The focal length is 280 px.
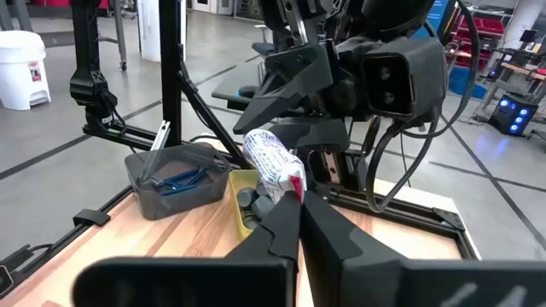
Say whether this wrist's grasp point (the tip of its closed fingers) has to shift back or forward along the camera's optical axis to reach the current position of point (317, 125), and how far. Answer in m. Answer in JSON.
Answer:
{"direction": "forward", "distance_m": 0.099}

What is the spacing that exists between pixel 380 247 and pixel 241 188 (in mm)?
536

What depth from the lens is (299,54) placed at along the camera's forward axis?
7.91 inches

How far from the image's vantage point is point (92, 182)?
1.855m

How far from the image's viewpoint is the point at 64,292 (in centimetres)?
40.2

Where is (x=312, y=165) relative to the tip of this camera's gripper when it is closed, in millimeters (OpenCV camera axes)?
(28, -8, 161)

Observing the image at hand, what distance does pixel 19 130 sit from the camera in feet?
7.414

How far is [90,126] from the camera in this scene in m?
0.770

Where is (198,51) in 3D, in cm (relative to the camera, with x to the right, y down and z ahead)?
(-125.5, -174.1, 464.3)

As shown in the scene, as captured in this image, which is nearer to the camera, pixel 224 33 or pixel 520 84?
pixel 520 84

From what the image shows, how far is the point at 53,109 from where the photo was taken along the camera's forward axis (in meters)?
2.650

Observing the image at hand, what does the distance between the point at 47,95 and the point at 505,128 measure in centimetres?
572.6

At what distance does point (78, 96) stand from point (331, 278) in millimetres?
845

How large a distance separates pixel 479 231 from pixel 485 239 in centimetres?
7.7

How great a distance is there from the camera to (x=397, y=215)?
2.165 ft

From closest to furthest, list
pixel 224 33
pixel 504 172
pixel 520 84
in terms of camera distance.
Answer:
pixel 504 172
pixel 520 84
pixel 224 33

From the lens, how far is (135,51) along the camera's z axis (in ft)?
15.497

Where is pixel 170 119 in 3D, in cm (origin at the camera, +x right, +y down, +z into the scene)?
(-25.6, -8.8, 68.9)

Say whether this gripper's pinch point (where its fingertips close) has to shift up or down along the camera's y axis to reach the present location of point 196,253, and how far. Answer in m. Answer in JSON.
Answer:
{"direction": "down", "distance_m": 0.160}

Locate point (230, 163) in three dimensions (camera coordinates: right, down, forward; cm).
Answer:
(-10.4, 2.1, 68.5)

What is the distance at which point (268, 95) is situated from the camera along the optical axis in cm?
19.2

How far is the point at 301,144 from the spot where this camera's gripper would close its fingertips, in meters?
0.105

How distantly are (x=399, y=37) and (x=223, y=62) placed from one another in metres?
4.402

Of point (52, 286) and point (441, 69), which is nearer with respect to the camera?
point (441, 69)

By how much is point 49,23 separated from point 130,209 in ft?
16.815

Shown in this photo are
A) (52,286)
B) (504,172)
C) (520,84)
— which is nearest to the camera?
(52,286)
